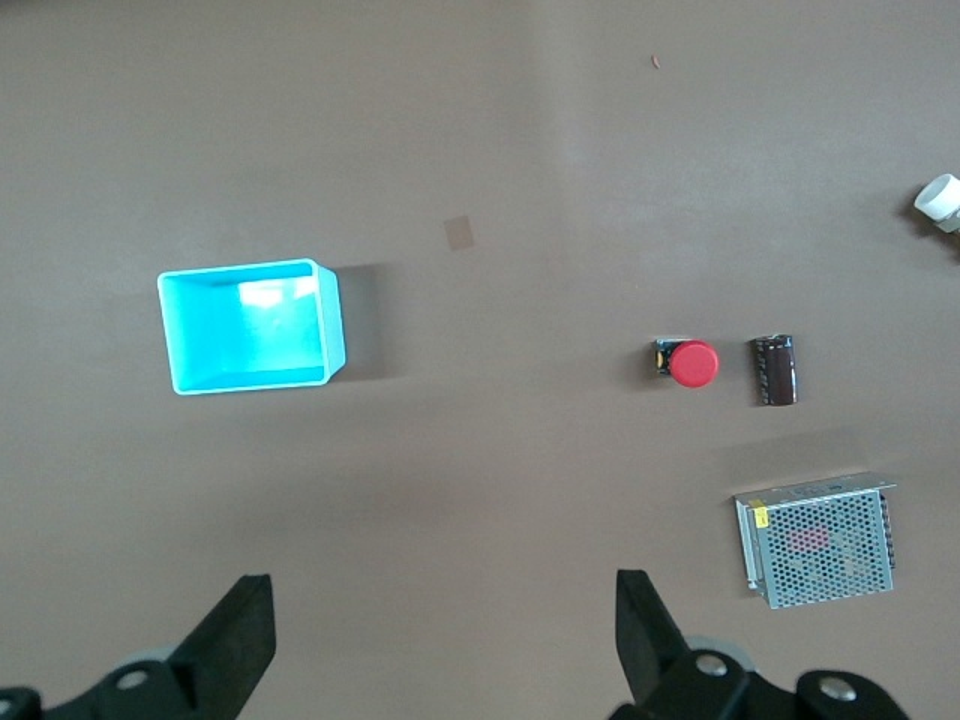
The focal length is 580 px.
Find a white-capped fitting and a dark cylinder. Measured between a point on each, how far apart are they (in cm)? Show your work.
White-capped fitting: pixel (936, 195), depth: about 48.4 cm
Dark cylinder: pixel (773, 371), depth: about 52.5 cm
Difference in the image plane: about 18.9 cm
Depth difference = 52.5 - 48.4 = 4.1 cm
Distance = sqrt(difference in the image plane^2 + depth difference^2) = sqrt(18.9^2 + 4.1^2) = 19.3 cm
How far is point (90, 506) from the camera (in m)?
0.617
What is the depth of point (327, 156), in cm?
55.0
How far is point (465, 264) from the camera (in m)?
0.553
